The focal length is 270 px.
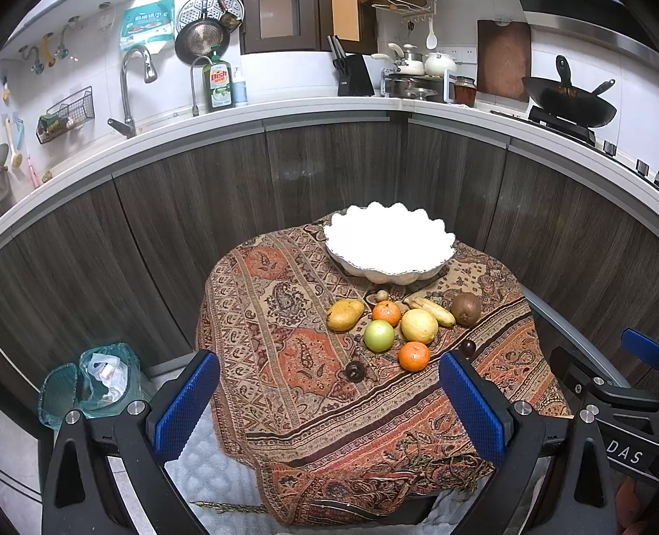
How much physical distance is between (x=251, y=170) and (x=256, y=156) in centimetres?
3.8

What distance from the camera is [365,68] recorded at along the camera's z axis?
1.005 m

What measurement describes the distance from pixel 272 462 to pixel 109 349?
79.0 cm

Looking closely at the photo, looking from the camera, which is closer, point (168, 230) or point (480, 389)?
point (480, 389)

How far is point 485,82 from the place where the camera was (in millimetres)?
825

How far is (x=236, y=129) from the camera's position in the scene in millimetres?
556

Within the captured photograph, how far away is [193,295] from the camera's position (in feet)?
2.405

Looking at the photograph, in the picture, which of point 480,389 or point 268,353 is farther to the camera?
point 268,353

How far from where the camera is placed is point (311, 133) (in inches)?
25.78

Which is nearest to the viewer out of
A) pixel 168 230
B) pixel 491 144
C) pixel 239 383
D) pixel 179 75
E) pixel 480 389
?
pixel 480 389

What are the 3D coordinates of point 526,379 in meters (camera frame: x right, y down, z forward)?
(0.297, 0.166, 0.293)

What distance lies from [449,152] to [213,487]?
3.683 ft

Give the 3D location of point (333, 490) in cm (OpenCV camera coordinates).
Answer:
(0.5, 23.6, 20.9)

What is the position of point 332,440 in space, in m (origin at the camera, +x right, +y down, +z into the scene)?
(0.004, 0.213, 0.280)

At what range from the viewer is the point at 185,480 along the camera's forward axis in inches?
19.06

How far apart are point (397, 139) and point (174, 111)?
0.879 m

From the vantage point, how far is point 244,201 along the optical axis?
2.198ft

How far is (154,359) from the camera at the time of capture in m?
0.769

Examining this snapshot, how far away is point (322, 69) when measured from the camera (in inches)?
40.37

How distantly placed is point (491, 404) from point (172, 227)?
0.721 metres

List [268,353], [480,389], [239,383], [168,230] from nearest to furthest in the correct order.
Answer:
1. [480,389]
2. [239,383]
3. [268,353]
4. [168,230]

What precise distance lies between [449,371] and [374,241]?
1.830 feet

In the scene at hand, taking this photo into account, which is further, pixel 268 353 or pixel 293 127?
pixel 293 127
